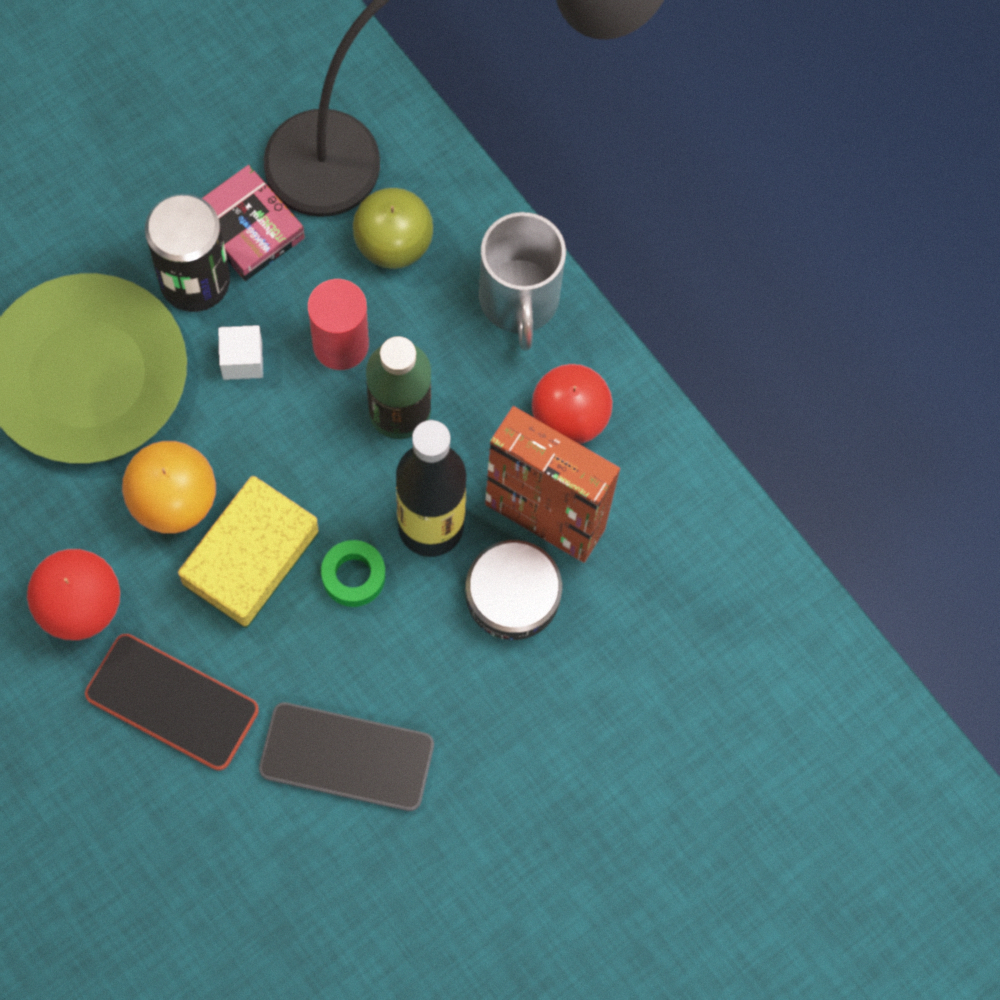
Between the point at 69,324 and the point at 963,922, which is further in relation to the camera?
the point at 69,324

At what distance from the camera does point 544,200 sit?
281.8 centimetres

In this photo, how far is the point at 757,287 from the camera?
2.789m

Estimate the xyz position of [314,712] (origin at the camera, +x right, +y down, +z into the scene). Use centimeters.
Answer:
(-16.3, 18.6, 197.7)

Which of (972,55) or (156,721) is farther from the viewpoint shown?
(972,55)

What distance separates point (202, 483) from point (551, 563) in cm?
31.6

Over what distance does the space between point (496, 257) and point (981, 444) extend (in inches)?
34.54

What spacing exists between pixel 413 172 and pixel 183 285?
26.2cm

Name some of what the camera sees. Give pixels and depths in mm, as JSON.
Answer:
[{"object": "box", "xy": [253, 223], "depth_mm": 2103}]

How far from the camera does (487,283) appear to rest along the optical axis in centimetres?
204.0

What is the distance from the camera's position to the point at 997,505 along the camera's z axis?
2708 mm

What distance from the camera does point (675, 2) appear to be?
2913mm

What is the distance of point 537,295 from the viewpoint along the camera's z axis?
2030mm

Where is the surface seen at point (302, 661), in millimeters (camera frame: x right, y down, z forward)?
(-175, 143, 2000)

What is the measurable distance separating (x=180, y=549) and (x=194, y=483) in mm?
81

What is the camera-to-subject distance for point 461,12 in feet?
9.511

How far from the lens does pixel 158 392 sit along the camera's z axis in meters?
2.063

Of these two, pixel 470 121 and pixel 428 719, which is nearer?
pixel 428 719
